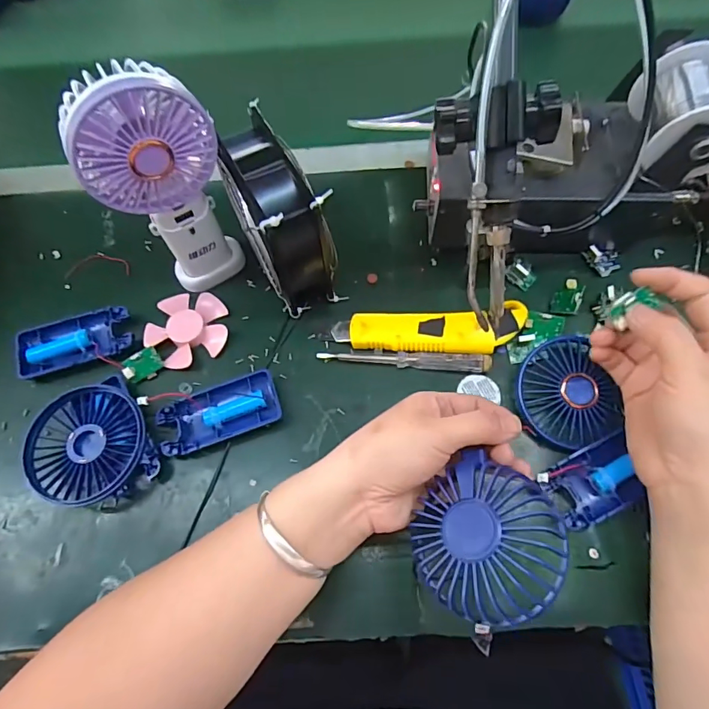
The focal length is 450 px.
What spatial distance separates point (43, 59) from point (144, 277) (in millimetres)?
518

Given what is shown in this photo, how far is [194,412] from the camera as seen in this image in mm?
368

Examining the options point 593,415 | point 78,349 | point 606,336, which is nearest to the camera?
point 606,336

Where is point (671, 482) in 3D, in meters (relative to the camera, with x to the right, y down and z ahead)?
(0.186, 0.075, 0.267)

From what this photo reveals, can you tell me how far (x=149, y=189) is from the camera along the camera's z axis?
0.307 meters

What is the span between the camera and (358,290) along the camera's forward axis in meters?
0.406

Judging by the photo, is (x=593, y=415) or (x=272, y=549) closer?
(x=272, y=549)

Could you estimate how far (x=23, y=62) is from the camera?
0.658 m

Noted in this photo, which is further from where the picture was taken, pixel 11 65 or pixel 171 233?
pixel 11 65

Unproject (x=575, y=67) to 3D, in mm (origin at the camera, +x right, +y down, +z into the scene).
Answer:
(278, -361, 572)

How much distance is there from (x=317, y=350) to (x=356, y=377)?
4.2 centimetres

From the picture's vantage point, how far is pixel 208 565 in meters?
0.269

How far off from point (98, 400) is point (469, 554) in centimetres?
29.2

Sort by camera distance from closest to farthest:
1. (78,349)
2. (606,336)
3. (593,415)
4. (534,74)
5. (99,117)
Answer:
(99,117) < (606,336) < (593,415) < (78,349) < (534,74)

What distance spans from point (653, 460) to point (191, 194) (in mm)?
355

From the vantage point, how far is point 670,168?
0.329 metres

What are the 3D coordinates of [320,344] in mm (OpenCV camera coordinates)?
(-30, -8, 390)

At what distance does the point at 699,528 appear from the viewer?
0.841 ft

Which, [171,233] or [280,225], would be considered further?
[171,233]

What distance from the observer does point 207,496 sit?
342 millimetres

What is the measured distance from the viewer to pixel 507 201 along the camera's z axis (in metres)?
0.258

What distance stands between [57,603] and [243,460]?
15.5 centimetres

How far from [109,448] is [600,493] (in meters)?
0.359
